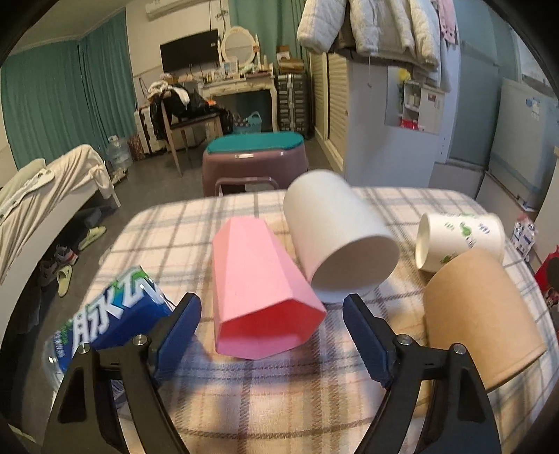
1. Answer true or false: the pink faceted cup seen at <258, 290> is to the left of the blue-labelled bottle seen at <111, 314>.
false
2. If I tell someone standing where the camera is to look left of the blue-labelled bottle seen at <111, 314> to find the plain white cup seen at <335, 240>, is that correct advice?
no
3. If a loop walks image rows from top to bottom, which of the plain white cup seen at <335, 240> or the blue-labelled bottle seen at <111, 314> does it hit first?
the plain white cup
